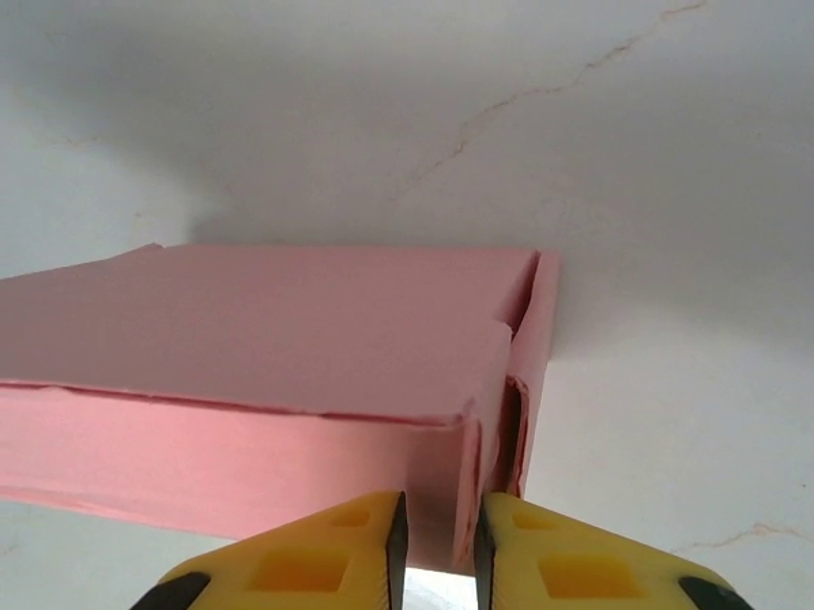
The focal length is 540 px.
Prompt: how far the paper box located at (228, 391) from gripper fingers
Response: 4.4 cm

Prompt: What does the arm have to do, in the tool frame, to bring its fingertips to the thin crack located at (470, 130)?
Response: 1.1 cm to the right, then 4.9 cm up, then 13.6 cm forward

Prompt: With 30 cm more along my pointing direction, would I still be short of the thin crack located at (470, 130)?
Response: No

